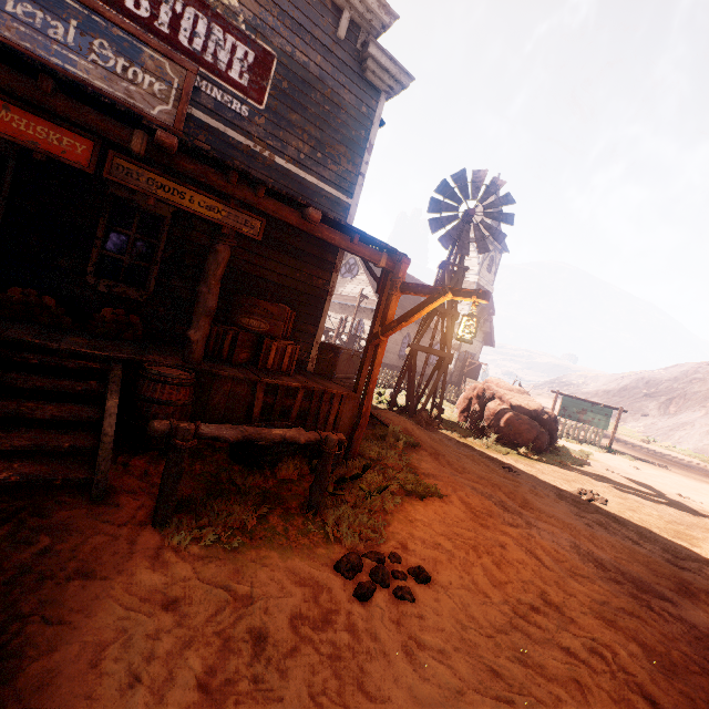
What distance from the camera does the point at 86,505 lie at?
3062 mm

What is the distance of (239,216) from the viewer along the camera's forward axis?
500 cm

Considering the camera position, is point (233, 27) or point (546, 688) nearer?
point (546, 688)

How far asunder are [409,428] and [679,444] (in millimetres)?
42049

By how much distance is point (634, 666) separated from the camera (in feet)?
9.54

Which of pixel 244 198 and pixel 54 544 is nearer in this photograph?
pixel 54 544

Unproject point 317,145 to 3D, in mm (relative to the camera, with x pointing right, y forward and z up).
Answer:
(-783, 7480, 4406)

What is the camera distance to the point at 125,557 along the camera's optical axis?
261cm

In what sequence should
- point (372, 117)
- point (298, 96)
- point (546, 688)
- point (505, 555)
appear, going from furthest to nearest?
point (372, 117) → point (298, 96) → point (505, 555) → point (546, 688)

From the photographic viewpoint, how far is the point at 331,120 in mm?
7559

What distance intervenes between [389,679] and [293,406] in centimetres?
428

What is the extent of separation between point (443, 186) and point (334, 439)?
10.5 metres

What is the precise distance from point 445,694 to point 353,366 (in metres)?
8.60

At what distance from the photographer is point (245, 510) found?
340 cm

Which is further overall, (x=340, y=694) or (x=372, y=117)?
(x=372, y=117)

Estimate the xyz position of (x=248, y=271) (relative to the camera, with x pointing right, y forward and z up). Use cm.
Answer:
(-213, 714, 166)

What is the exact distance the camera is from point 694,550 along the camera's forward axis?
250 inches

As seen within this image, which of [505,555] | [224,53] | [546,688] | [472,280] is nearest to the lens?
[546,688]

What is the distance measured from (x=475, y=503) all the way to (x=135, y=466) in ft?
15.8

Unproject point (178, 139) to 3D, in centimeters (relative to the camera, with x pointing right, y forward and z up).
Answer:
(-206, 416, 253)

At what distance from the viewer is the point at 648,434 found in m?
39.7

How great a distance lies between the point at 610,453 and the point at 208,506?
2002 centimetres

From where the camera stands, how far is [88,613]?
6.94 ft
